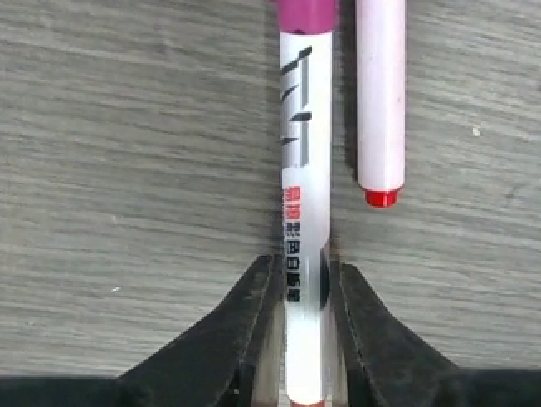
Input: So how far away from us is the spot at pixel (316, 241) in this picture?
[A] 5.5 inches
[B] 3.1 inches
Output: [A] 5.5 inches
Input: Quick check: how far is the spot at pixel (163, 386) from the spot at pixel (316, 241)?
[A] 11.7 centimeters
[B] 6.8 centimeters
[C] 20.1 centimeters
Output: [B] 6.8 centimeters
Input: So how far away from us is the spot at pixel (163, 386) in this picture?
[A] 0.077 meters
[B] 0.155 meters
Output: [A] 0.077 meters
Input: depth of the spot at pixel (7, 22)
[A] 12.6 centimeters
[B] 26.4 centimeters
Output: [A] 12.6 centimeters
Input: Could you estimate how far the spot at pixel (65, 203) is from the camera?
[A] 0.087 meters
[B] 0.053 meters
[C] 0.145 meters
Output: [C] 0.145 meters
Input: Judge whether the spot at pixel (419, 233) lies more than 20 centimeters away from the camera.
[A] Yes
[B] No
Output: [B] No
